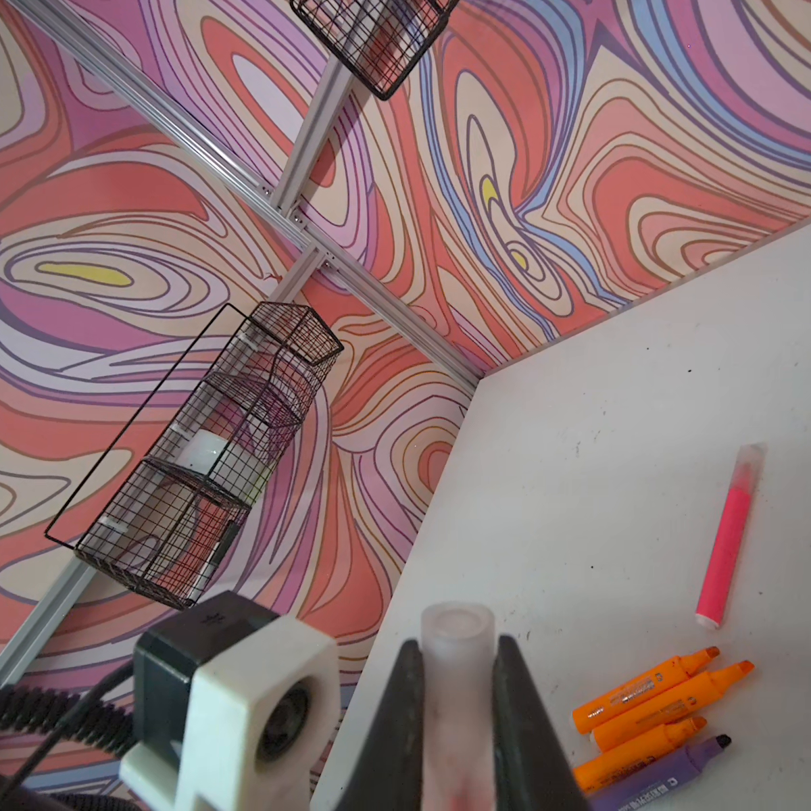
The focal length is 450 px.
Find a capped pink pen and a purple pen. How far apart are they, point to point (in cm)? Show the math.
Capped pink pen: at (726, 541), depth ≈ 33.1 cm
Purple pen: at (665, 769), depth ≈ 28.1 cm
Difference in the image plane ≈ 13.6 cm
Depth difference = 33.1 − 28.1 = 5.0 cm
Straight-line distance = √(difference in the image plane² + depth difference²) = √(13.6² + 5.0²) = 14.5 cm
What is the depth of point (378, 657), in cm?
62.5
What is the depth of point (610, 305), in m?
0.67
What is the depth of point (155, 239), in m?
0.68
